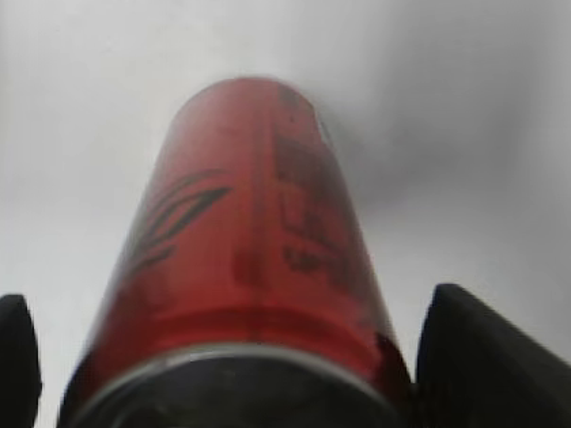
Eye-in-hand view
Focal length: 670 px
Query: So how far is the surface at x=515, y=284 from the surface at x=44, y=159? A rough figure will do.
Result: Best guess: 161 mm.
Query: From the surface at x=552, y=86, how far is the surface at x=166, y=71? A rough figure will do.
Result: About 114 mm apart.
Query: depth of the cola at x=241, y=245
A rough figure will do. It may not be in the frame, in which case answer "NOT_FOUND".
Result: About 106 mm from the camera.
